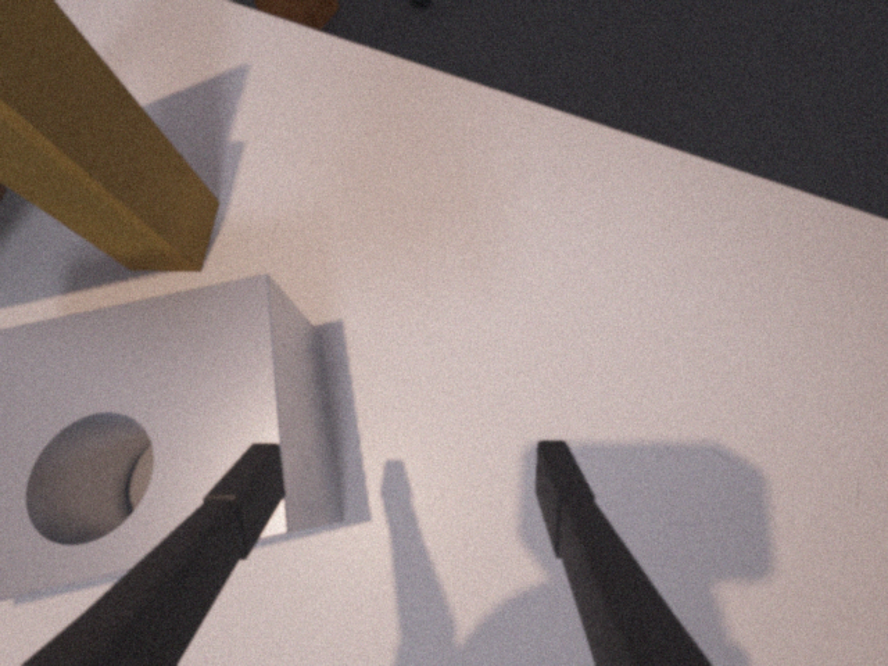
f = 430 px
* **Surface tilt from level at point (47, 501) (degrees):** 90
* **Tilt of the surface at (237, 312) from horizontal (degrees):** 0
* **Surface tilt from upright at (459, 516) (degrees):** 90
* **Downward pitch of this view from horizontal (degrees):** 69
